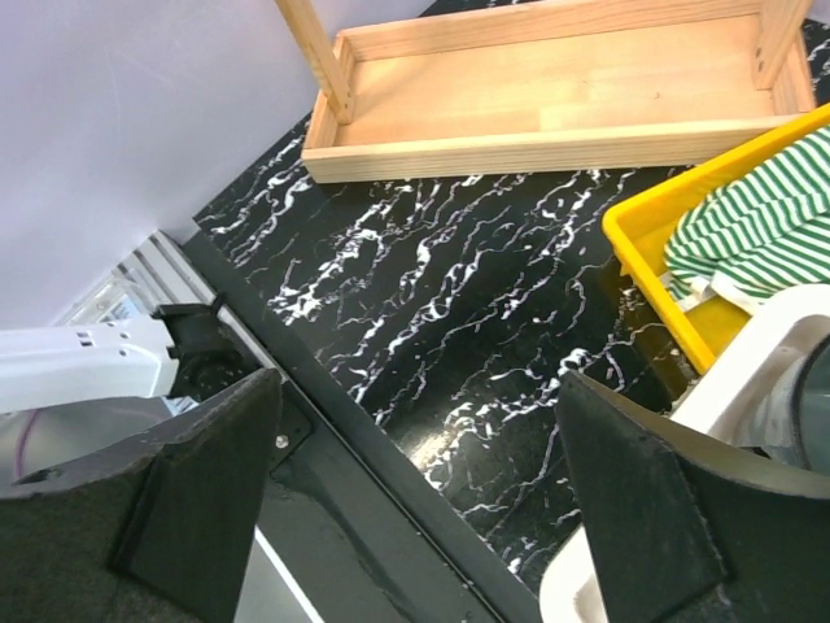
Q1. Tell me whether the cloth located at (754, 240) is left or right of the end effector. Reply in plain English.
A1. Going by the photo, right.

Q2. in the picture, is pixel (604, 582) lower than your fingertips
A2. Yes.

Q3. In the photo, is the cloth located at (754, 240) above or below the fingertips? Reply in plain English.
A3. The cloth located at (754, 240) appears above the fingertips in the photo.

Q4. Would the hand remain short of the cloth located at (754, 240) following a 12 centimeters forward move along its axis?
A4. Yes

